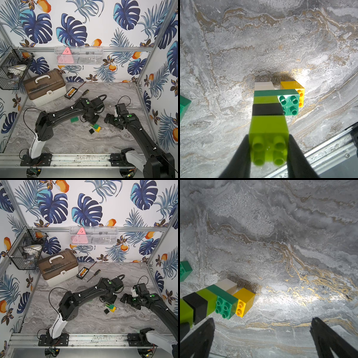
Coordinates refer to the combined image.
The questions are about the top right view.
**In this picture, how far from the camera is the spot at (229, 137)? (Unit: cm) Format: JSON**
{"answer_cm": 21.8}

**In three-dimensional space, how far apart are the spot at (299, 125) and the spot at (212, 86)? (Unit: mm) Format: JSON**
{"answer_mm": 192}

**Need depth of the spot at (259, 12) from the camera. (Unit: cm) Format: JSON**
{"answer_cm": 14.5}

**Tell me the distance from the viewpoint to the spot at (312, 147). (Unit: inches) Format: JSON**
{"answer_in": 10.1}

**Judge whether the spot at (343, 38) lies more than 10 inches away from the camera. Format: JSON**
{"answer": false}

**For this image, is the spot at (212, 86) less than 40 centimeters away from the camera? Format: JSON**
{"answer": true}

